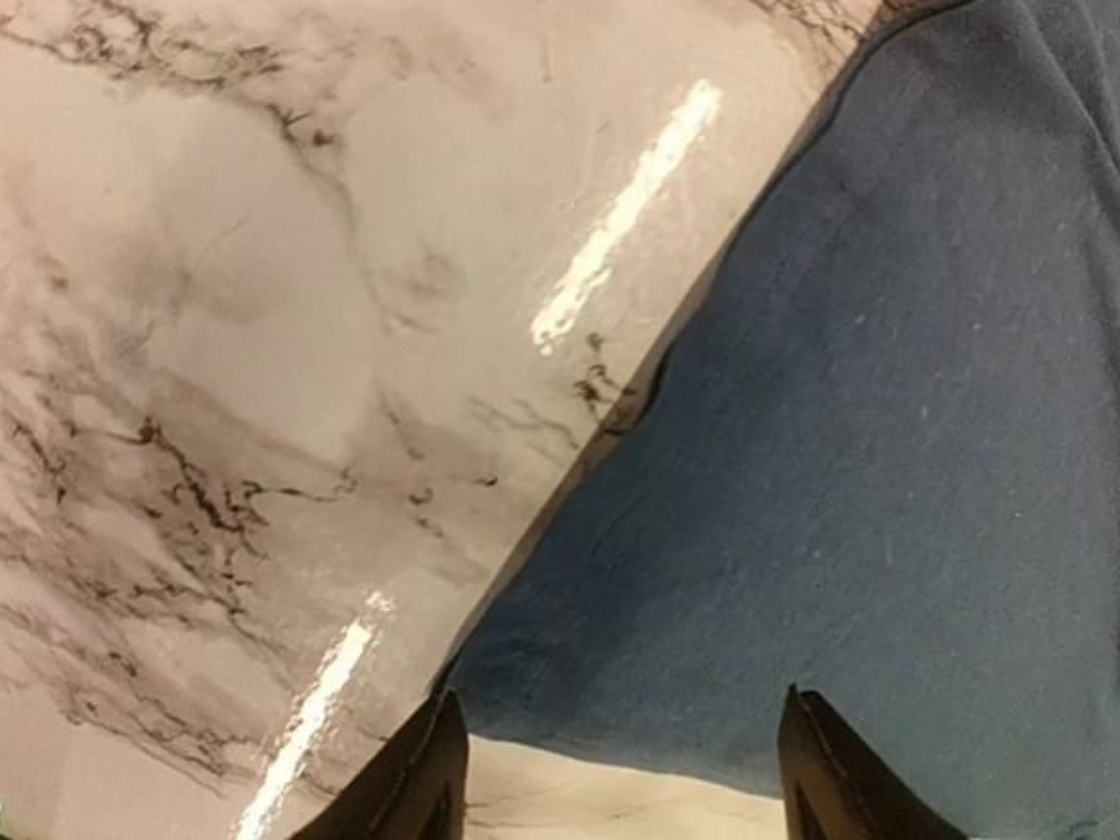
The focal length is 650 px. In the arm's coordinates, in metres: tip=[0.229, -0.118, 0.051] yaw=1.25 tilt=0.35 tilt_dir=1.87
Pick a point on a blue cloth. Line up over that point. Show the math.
Blue cloth: at (914, 485)
Spot straight below the gripper: (563, 593)
Gap right in the picture ~ 0.095 m
Gap up in the picture ~ 0.013 m
Picture right, in the arm's axes = (cos(yaw), sin(yaw)) = (cos(1.25), sin(1.25)) = (0.315, 0.949)
Picture up, in the arm's axes = (-sin(yaw), cos(yaw)) = (-0.949, 0.315)
Move = gap right * picture right + gap up * picture up = 0.095 * (0.315, 0.949) + 0.013 * (-0.949, 0.315) = (0.018, 0.094) m
New position = tip + move = (0.229, -0.118) + (0.018, 0.094) = (0.247, -0.024) m
Distance to move = sqrt(0.018**2 + 0.094**2) = 0.096 m
Lined up before the move (within 0.02 m)? 0.096 >= 0.02, so no
